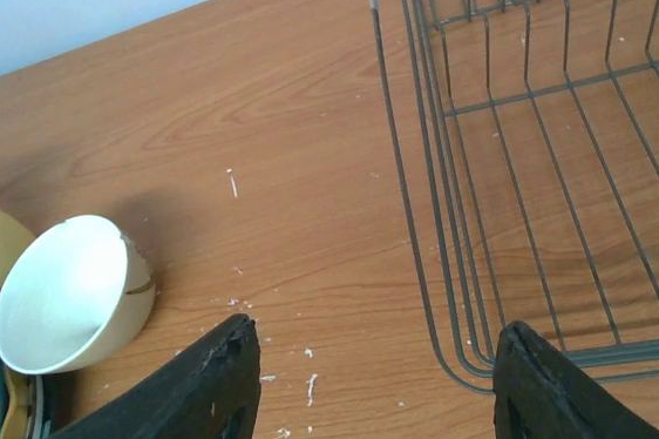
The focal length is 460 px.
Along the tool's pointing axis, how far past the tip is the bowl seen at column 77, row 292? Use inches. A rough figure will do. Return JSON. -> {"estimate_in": 9}
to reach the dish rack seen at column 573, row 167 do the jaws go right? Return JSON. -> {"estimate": true}
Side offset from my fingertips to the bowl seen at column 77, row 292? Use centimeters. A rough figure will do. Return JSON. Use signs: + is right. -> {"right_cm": -26}
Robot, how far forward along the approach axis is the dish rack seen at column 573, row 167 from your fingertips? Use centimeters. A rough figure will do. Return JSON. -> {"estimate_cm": 23}
